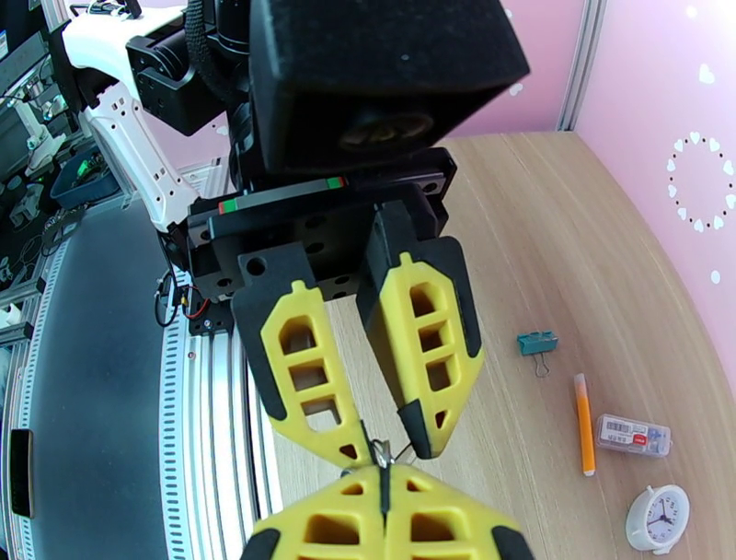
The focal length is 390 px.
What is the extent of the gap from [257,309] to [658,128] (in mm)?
767

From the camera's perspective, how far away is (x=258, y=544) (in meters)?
0.056

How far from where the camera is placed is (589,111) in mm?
733

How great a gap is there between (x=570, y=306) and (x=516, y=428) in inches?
7.95

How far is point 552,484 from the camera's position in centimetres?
37.9

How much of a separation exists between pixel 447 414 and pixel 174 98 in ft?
0.608

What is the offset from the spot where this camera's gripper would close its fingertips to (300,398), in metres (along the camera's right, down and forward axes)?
(-0.025, -0.019, 0.014)

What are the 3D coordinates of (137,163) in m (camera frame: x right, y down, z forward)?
(-0.273, -0.143, 0.350)

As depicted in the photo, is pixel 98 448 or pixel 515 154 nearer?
pixel 98 448

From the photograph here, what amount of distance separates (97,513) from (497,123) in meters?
1.074

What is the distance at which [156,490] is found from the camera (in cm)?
37.9

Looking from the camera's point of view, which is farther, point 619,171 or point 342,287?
point 619,171

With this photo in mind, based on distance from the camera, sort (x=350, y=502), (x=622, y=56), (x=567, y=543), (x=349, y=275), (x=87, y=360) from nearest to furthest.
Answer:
(x=350, y=502) < (x=349, y=275) < (x=567, y=543) < (x=87, y=360) < (x=622, y=56)

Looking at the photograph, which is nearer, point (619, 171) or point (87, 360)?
point (87, 360)

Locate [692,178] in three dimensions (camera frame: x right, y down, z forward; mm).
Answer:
(544, -196, 472)

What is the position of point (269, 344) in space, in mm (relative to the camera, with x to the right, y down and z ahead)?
(-31, 15, 105)

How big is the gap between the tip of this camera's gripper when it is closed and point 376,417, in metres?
0.362

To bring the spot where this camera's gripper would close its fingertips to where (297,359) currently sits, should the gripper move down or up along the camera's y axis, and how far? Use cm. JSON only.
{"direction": "up", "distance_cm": 3.0}

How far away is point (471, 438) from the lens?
0.418 metres

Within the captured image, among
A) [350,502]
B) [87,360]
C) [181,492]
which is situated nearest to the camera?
[350,502]

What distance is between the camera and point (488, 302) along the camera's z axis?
519 mm

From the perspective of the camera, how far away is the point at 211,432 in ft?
1.404

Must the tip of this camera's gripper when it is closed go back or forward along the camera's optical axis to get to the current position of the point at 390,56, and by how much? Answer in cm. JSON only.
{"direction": "back", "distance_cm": 4.9}

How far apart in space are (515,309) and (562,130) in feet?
1.950

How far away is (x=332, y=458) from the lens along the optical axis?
4.09 inches

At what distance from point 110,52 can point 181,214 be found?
252 mm

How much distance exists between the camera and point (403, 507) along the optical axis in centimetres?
7.0
